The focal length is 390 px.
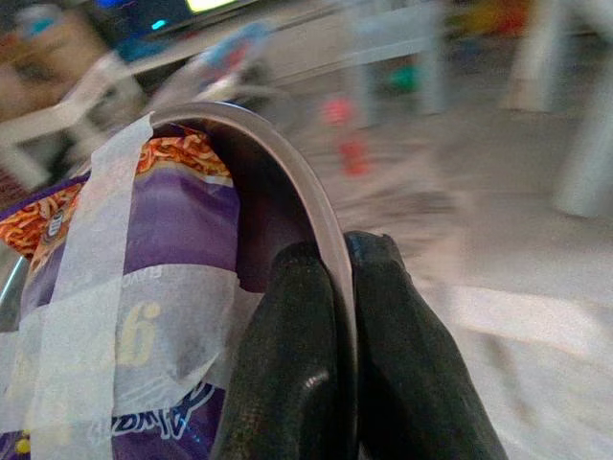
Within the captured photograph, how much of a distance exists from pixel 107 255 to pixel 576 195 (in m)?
1.040

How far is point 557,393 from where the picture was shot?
2.351ft

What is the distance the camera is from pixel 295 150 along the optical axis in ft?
0.329

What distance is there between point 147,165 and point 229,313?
0.172ft

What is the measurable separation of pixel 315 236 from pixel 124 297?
0.052 m

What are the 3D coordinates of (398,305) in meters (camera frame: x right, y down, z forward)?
(0.015, 0.013, 0.065)

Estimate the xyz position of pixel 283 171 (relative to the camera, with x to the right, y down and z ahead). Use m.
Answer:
(-0.006, -0.014, 0.101)

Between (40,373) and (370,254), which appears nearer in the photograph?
(370,254)

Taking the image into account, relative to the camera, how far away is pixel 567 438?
66.7 centimetres

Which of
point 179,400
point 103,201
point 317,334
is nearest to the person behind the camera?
point 317,334

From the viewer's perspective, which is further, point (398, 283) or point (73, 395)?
point (73, 395)

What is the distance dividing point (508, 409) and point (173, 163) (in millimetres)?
819

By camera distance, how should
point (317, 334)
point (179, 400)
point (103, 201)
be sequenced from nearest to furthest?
point (317, 334) → point (179, 400) → point (103, 201)

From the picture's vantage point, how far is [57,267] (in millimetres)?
118

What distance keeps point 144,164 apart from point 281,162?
4.5cm

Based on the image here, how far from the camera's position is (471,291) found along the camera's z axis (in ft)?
2.894

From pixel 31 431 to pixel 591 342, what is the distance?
926 millimetres

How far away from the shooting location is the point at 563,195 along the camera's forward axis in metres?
0.925

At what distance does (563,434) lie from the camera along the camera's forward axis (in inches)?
26.44

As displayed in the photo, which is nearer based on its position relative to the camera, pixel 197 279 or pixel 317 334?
pixel 317 334

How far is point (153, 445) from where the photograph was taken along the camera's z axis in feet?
0.273

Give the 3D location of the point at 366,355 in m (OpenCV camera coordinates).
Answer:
(0.010, 0.021, 0.063)

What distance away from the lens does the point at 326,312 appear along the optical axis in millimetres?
64
